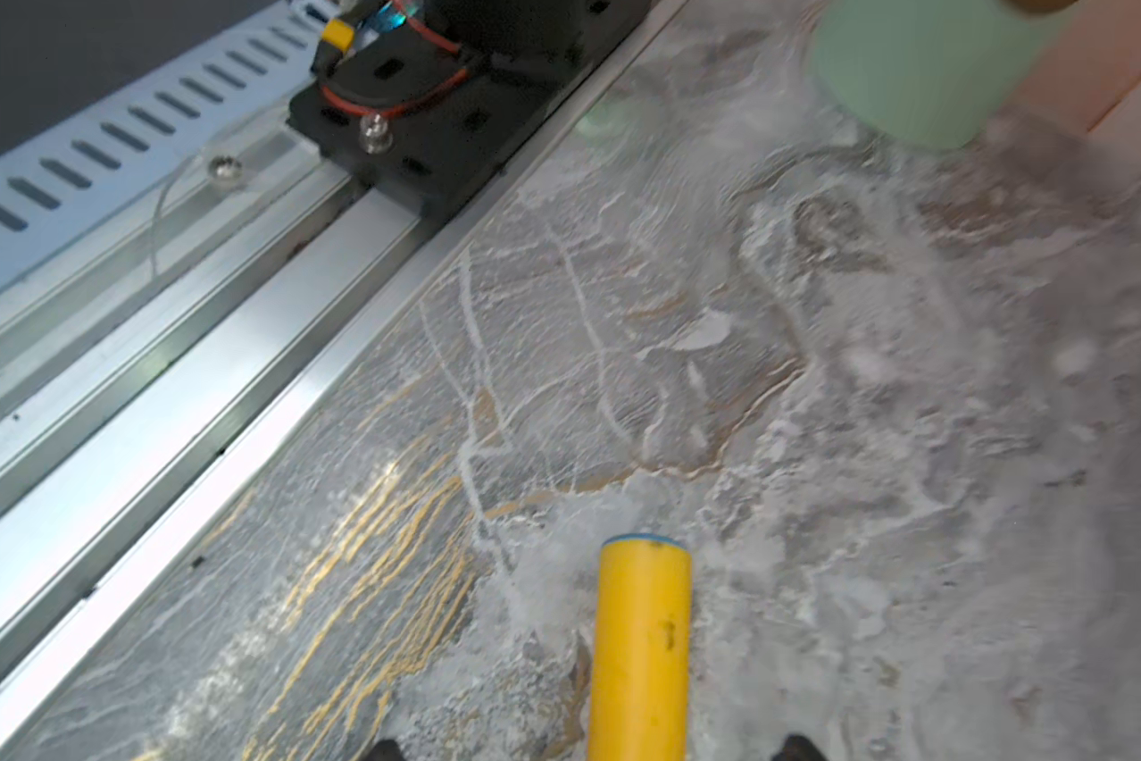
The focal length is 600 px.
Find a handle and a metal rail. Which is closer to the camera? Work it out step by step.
Handle: at (639, 692), depth ≈ 13.9 cm
Metal rail: at (145, 423), depth ≈ 16.7 cm
Depths: 13.9 < 16.7
Answer: handle
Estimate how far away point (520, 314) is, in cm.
21.4
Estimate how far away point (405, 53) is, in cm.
23.6
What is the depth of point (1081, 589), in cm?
21.5
